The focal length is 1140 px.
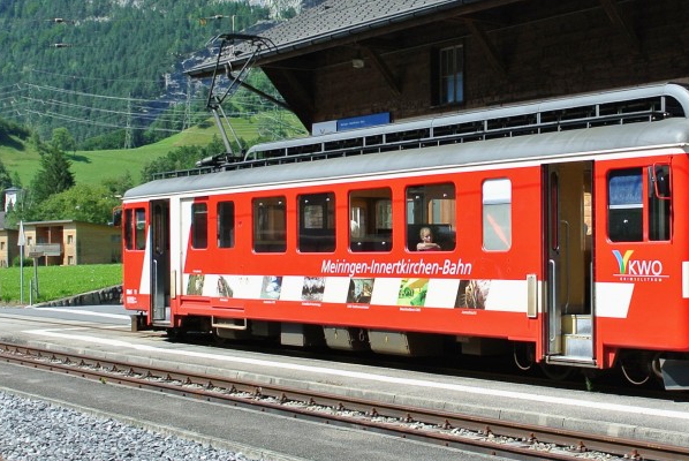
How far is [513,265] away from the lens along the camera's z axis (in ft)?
43.9

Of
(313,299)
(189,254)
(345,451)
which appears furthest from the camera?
(189,254)

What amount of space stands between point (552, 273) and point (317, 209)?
4857mm

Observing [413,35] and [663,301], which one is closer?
[663,301]

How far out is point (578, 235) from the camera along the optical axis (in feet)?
43.4

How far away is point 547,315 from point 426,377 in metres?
2.66

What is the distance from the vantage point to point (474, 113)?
1480cm

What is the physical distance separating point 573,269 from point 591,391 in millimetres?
1505

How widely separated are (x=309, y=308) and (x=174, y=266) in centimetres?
462

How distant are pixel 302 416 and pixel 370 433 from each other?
4.72 ft

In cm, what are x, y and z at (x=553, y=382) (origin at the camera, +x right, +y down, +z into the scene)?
(264, 192, 1419)

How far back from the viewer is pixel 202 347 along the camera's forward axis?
2098 centimetres

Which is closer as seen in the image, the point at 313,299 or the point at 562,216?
the point at 562,216

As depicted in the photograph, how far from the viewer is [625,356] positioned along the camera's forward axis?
500 inches

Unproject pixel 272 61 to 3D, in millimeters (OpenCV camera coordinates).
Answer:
(-1547, -3689, 25321)

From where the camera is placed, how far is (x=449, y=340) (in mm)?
15847

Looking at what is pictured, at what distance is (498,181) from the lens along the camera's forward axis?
13530 millimetres

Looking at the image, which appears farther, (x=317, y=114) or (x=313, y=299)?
(x=317, y=114)

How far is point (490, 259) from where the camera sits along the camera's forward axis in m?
13.7

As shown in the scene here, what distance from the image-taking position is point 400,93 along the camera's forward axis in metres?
23.4

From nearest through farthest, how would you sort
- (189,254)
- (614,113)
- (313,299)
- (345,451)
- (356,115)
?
1. (345,451)
2. (614,113)
3. (313,299)
4. (189,254)
5. (356,115)

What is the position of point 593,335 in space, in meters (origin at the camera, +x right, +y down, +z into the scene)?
(2.79, 1.18, 12.50)

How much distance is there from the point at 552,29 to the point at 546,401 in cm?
952
